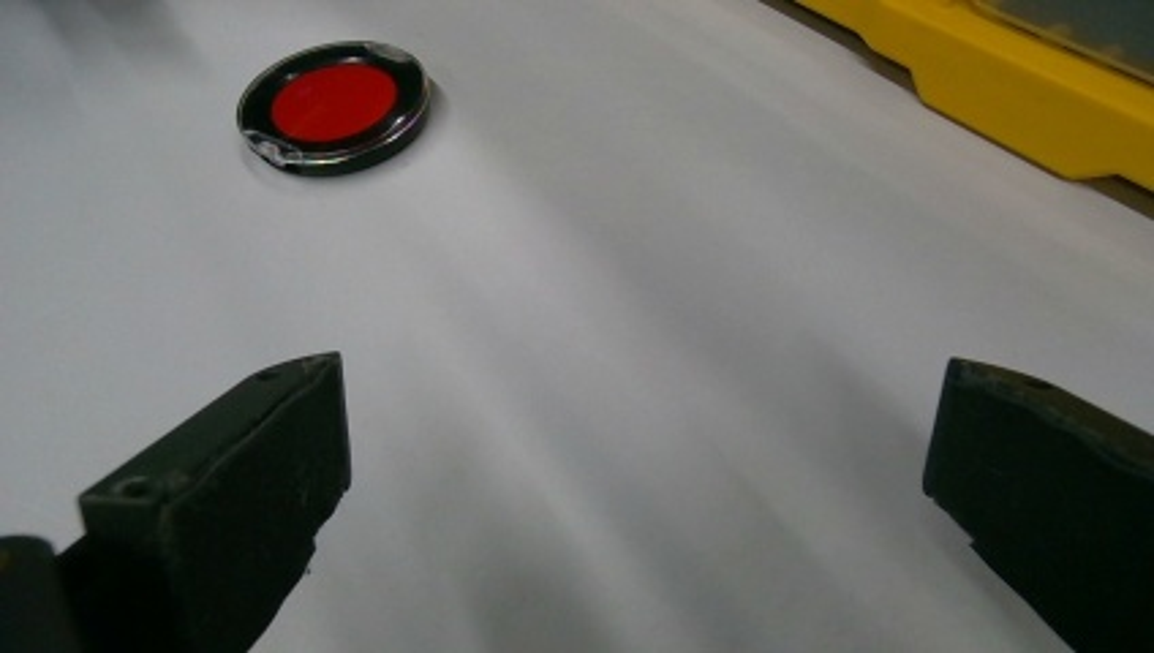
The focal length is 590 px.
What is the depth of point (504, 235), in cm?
16.8
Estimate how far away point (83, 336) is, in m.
0.15
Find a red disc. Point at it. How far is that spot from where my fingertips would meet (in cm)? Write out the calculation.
Where the fingertips would meet: pixel (622, 360), depth ≈ 11.2 cm
Red disc: pixel (338, 99), depth ≈ 19.2 cm
Forward = object depth - fingertip depth = 19.2 - 11.2 = 8.0 cm
Right of the fingertips ≈ -8.6 cm
Down from the fingertips ≈ -8.0 cm
Straight-line distance = √(forward² + right² + down²) = √(8.0² + (-8.6)² + (-8.0)²) = 14.2 cm
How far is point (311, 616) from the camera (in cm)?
11.5
